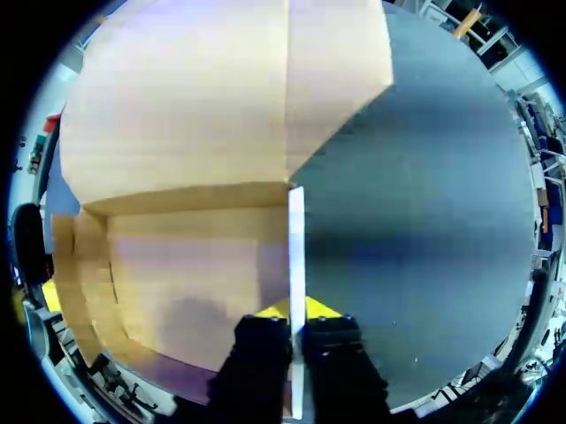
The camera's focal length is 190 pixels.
1. Give the 3D distance separating point 399,306 and point 276,280. Tell me briefly.
Measured point to point, point 399,306 and point 276,280 are 0.10 m apart.
2. What's the camera depth reading for point 410,217? Tell me briefly.
The distance from the camera to point 410,217 is 0.12 m.
3. What is the true 3D distance from point 301,315 to point 410,217? Tell me briefly.
A string stretched from point 301,315 to point 410,217 would measure 0.10 m.
4. Identify whichever of point 301,315 and point 276,280 lies farther from the camera. Tell me briefly.
Of point 301,315 and point 276,280, the camera is farther from point 276,280.
5. Estimate how far from the lens point 386,116 is. Tell me briefly.
Along the camera's viewing axis, point 386,116 is 0.12 m out.
6. How far off is point 399,306 from whoever took this picture? Tell me briefly.
Point 399,306 lies at roughly 0.12 m from the camera.
